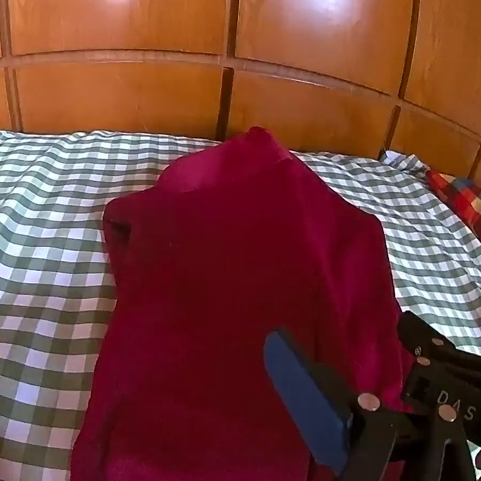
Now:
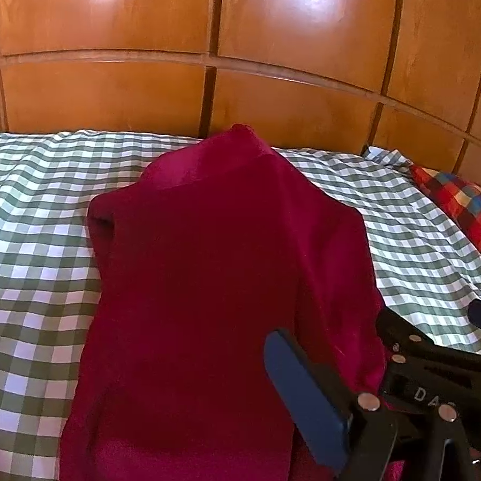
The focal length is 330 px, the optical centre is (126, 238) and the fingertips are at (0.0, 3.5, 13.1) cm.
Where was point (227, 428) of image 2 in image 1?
[245, 444]
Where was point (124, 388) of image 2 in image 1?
[136, 399]
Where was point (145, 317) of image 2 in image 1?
[162, 327]
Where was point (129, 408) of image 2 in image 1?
[144, 423]
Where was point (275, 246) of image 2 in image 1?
[296, 255]
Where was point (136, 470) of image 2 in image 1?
out of view
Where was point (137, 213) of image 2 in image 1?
[154, 217]
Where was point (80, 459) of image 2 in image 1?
[90, 472]
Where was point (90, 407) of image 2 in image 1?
[102, 419]
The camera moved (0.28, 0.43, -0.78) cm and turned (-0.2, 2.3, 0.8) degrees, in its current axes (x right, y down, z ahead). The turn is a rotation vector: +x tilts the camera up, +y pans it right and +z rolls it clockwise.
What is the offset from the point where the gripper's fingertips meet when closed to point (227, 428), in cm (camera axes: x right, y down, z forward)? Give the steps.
Same point in image 1: (245, 444)
Lens distortion: too large to triangulate
Depth ~ 15.1 cm
Right of the camera ~ 5.5 cm
Down from the camera ~ 10.3 cm
From the fingertips = (right, down, depth) - fingertips = (5.5, 10.3, 15.1) - (0.0, 3.5, 13.1) = (5.5, 6.8, 2.0) cm
Between the fingers? no
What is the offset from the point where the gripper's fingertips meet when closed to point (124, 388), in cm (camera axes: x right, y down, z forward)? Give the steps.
Same point in image 1: (136, 399)
Lens distortion: too large to triangulate
Depth ~ 17.9 cm
Right of the camera ~ -0.1 cm
Down from the camera ~ 8.8 cm
From the fingertips = (right, down, depth) - fingertips = (-0.1, 8.8, 17.9) - (0.0, 3.5, 13.1) = (-0.1, 5.3, 4.8) cm
Between the fingers? no
